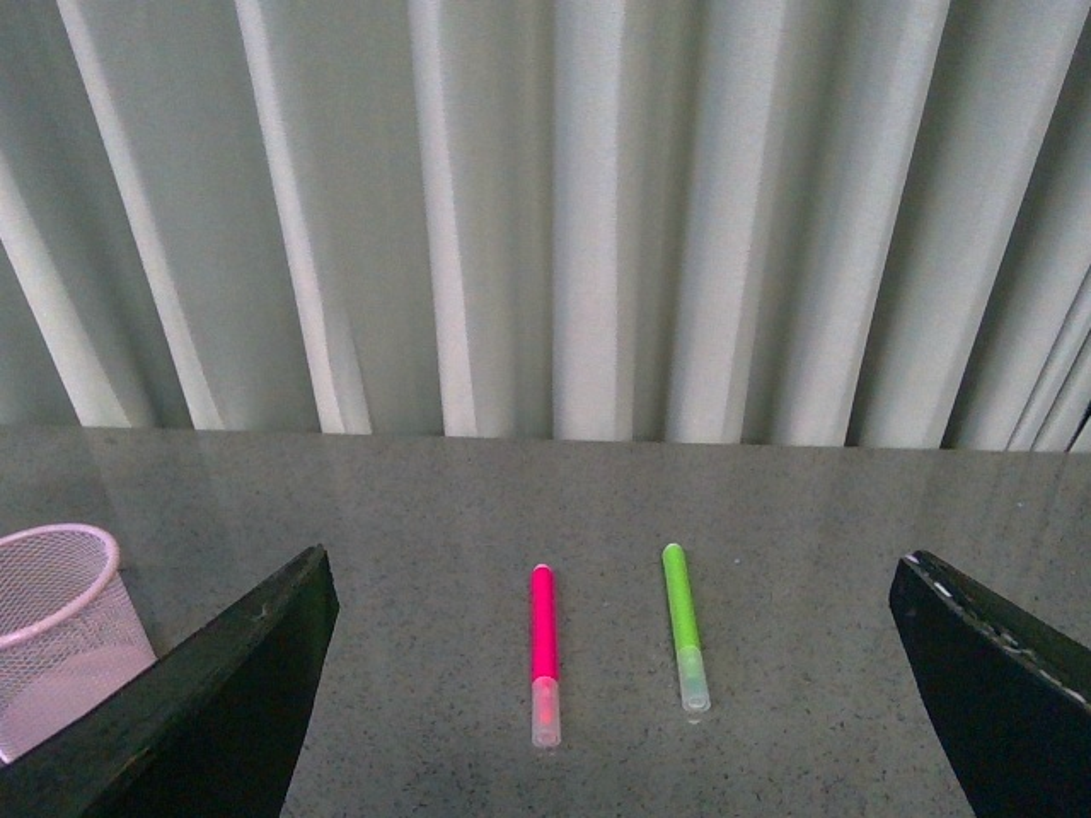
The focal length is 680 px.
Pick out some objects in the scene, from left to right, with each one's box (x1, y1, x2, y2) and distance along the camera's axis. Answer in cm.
1. pink mesh cup: [0, 525, 155, 762], 31.5 cm
2. pink marker: [530, 564, 561, 748], 37.9 cm
3. green marker: [661, 544, 711, 714], 39.0 cm

